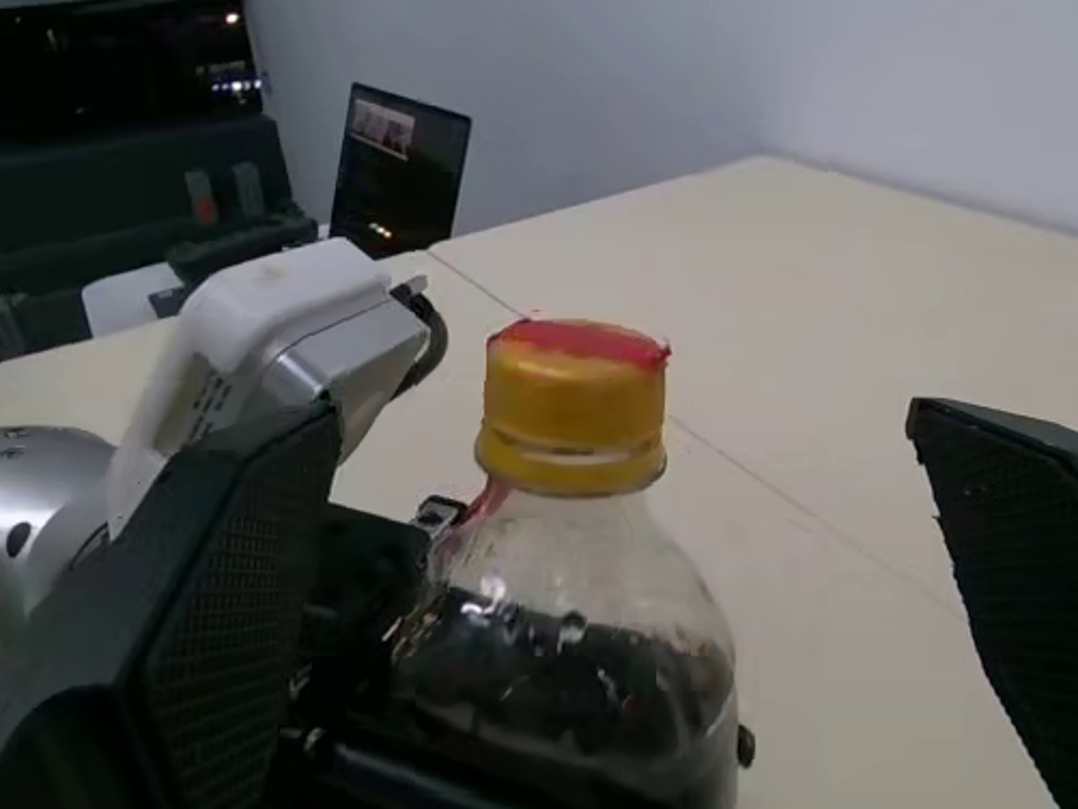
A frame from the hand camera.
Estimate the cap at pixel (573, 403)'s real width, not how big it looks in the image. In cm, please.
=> 3 cm
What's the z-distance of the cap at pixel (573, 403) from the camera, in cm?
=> 12 cm
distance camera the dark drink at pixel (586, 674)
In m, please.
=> 0.13 m
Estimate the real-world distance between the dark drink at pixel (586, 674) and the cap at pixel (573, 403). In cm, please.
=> 4 cm
